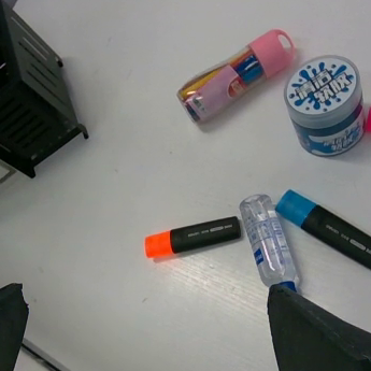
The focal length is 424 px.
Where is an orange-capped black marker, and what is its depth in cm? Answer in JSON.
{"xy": [193, 238], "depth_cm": 43.8}
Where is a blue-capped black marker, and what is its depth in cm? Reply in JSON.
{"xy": [332, 228], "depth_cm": 37.3}
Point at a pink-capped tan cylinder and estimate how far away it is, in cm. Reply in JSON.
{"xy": [236, 74], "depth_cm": 45.6}
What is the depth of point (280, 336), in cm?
13.3
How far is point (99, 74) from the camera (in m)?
0.617
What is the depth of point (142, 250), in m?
0.481
